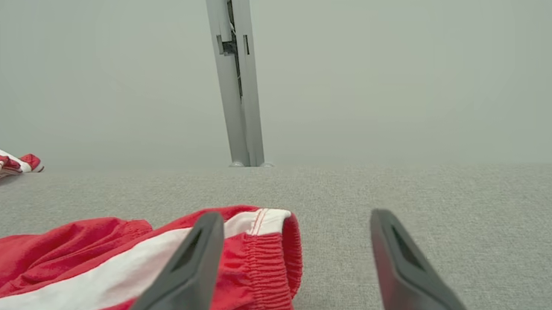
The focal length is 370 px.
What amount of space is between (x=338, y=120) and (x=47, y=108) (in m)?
0.641

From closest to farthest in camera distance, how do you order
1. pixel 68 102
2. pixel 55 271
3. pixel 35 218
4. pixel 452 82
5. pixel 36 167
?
pixel 55 271 < pixel 35 218 < pixel 36 167 < pixel 452 82 < pixel 68 102

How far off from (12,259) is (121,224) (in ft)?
0.254

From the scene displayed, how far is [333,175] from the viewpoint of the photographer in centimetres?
44.2

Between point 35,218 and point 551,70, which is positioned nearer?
point 35,218

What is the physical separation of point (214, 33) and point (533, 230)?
2.041ft

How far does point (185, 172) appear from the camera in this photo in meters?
0.479

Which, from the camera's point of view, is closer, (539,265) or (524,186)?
(539,265)

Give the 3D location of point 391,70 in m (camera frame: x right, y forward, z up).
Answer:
(0.220, 0.712, 0.159)

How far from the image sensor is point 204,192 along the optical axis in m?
0.418

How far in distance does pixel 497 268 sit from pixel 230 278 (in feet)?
0.712

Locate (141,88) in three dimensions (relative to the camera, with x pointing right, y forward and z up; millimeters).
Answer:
(-282, 791, 139)

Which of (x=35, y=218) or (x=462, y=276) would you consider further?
(x=35, y=218)

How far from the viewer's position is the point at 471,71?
2.290ft

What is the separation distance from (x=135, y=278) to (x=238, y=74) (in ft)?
1.982

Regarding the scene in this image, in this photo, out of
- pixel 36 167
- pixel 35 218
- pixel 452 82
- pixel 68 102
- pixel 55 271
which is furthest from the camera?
pixel 68 102

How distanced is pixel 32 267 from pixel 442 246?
0.319 m

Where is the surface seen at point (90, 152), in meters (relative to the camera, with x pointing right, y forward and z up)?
(-0.430, 0.861, 0.006)

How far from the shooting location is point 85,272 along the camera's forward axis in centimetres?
22.7

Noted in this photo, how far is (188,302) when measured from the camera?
79 millimetres

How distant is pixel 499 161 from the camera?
29.56 inches

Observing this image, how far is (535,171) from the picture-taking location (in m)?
0.437

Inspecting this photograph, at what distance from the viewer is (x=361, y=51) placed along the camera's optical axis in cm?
70.5
